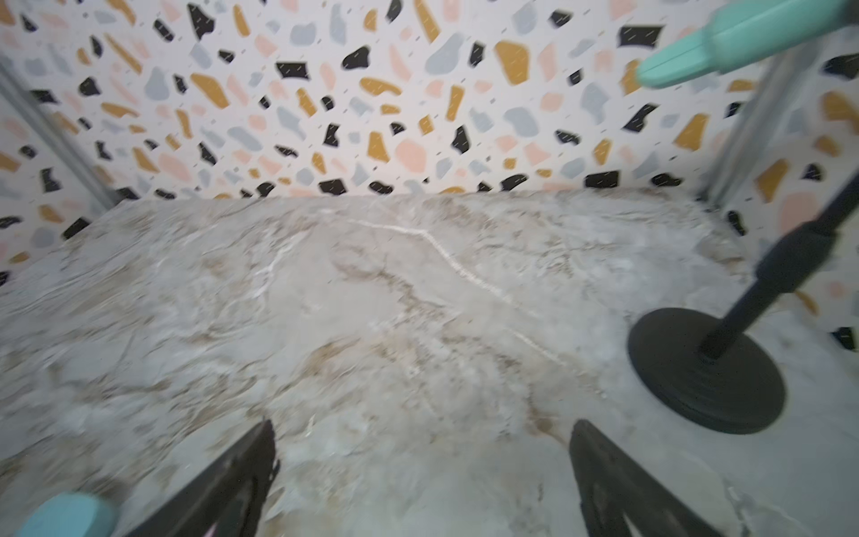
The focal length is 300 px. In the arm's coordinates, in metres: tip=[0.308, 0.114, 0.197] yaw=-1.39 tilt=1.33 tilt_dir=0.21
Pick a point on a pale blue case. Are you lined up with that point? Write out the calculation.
Pale blue case: at (65, 516)
Spot straight below the gripper: below the picture
Offset right in the picture: about -0.293 m
Offset up in the picture: about 0.020 m
Picture right, in the arm's axes = (cos(yaw), sin(yaw)) = (cos(-1.39), sin(-1.39)) = (0.180, -0.984)
Picture up, in the arm's axes = (-sin(yaw), cos(yaw)) = (0.984, 0.180)
Move = offset right * picture right + offset up * picture up = -0.293 * (0.180, -0.984) + 0.020 * (0.984, 0.180) = (-0.033, 0.292) m
Goal = tip + move = (0.308, 0.114) + (-0.033, 0.292) = (0.275, 0.406) m
Length of the move = sqrt((-0.033)^2 + 0.292^2) = 0.294 m
Lined up (within 0.02 m)? 0.294 >= 0.02, so no
